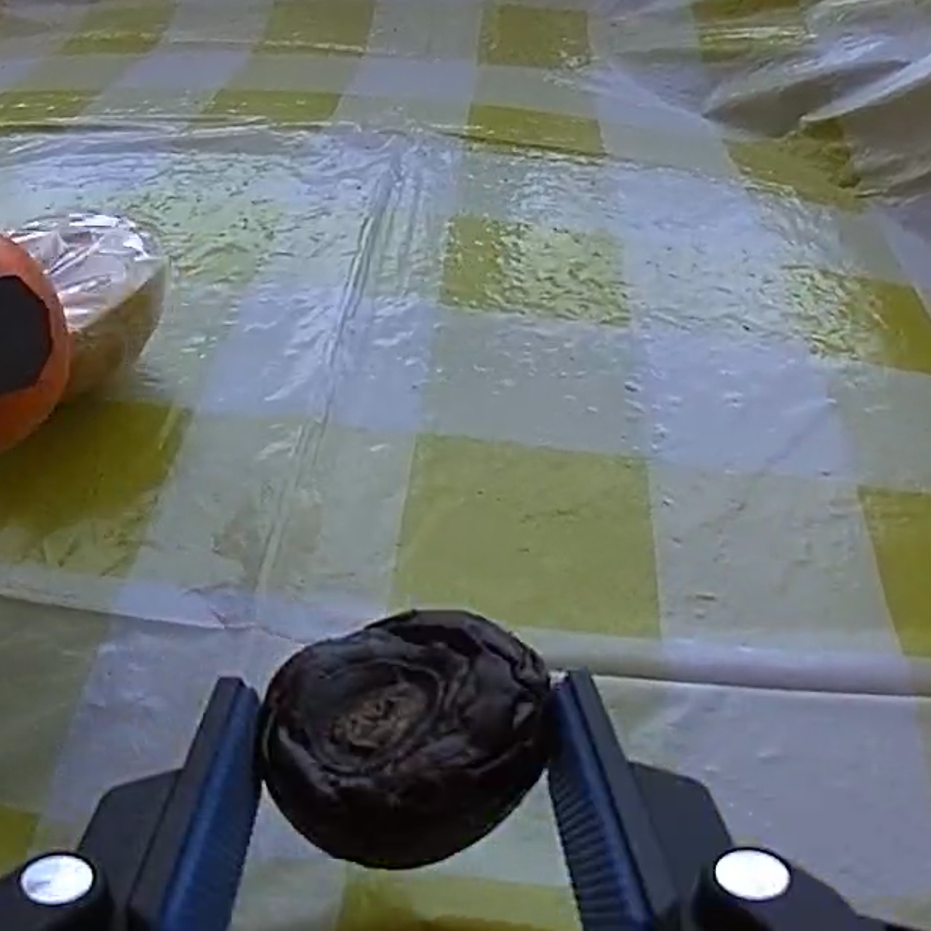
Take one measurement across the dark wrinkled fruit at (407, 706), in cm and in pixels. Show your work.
Physical size ~ 3.4 cm
Edge pixels: (407, 612), (407, 870)
Size in the image = 870 - 612 = 258 px
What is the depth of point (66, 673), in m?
0.17
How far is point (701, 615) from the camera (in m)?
0.19
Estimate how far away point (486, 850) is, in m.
0.15
